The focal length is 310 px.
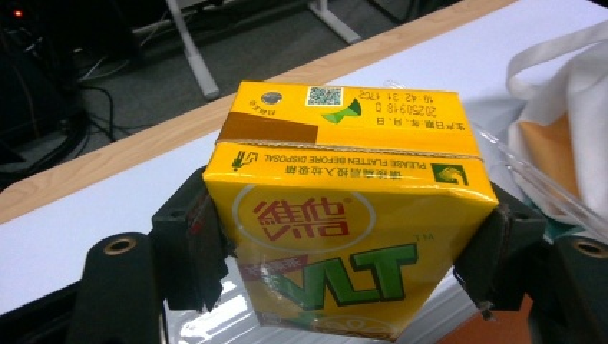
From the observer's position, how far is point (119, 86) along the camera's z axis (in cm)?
153.7

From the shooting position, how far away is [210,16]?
186.2cm

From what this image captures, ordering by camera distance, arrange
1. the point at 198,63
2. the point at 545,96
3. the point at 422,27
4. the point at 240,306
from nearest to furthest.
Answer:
1. the point at 240,306
2. the point at 545,96
3. the point at 422,27
4. the point at 198,63

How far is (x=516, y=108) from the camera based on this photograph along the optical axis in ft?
1.096

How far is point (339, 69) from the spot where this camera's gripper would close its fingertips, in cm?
36.0

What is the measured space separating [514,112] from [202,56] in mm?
1586

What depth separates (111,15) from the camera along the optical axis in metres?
1.283

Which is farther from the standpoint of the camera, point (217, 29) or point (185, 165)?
point (217, 29)

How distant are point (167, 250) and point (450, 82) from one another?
38.7cm

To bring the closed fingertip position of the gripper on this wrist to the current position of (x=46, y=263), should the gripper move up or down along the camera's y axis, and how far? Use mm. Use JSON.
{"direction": "down", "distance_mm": 79}

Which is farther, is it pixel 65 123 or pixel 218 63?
pixel 218 63

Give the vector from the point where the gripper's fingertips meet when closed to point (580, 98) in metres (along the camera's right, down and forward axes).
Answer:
(0.192, -0.056, 0.114)

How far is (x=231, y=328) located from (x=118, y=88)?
165.2cm

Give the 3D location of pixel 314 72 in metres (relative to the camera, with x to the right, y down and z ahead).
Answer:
(0.015, -0.142, 0.440)

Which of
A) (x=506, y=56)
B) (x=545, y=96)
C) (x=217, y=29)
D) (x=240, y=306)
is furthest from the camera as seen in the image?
(x=217, y=29)

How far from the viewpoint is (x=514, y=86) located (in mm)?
300

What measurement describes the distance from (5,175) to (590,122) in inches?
57.43

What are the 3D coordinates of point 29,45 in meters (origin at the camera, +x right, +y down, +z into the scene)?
(-1.124, -0.522, 1.267)

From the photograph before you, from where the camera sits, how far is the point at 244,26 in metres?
1.766

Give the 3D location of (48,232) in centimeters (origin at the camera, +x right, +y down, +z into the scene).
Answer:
(-24.3, 5.7, 29.3)

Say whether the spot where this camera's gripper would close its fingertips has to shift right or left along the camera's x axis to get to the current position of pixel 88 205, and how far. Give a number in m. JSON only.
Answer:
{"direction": "left", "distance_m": 0.226}

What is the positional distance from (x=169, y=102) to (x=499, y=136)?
1.404 metres

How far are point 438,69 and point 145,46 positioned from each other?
182.2 cm

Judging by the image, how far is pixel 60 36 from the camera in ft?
5.211

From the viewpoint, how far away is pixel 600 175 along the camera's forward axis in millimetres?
196

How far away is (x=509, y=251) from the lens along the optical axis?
66 millimetres

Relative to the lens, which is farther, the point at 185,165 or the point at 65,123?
the point at 65,123
